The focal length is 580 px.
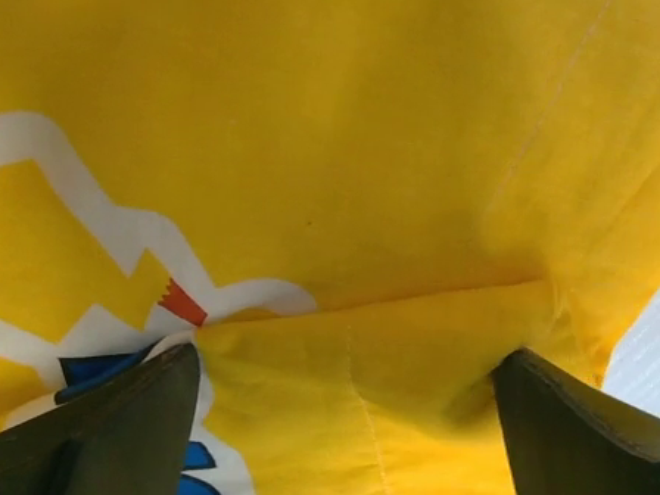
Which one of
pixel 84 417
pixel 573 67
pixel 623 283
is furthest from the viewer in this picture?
pixel 623 283

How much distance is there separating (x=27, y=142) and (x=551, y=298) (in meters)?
0.12

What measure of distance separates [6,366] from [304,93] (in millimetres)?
97

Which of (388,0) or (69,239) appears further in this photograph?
(69,239)

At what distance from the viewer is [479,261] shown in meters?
0.13

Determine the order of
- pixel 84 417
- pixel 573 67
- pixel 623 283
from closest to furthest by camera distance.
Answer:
pixel 84 417
pixel 573 67
pixel 623 283

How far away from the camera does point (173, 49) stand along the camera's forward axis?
0.11 m

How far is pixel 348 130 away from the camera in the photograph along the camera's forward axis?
0.389 feet

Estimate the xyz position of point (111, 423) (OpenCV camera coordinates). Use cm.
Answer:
(-3.7, 2.9, 9.5)

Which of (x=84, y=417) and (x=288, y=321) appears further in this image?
(x=288, y=321)

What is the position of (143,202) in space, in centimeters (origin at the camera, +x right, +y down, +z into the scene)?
(-3.9, -0.9, 12.1)

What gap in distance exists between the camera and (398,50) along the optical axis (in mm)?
112

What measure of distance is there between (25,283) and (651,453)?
131 mm

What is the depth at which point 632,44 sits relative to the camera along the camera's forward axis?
11.2 cm

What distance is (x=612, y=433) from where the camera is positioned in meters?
0.08

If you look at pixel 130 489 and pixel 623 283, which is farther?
pixel 623 283

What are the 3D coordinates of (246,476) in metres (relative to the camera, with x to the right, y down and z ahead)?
(-0.024, 0.065, 0.160)

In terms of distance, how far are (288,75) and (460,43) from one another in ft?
0.11

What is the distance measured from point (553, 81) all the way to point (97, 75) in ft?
0.29

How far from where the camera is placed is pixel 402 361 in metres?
0.13

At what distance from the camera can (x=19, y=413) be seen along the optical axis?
5.65 inches

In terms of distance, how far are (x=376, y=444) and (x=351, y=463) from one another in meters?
0.01

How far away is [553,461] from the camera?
10.4 cm
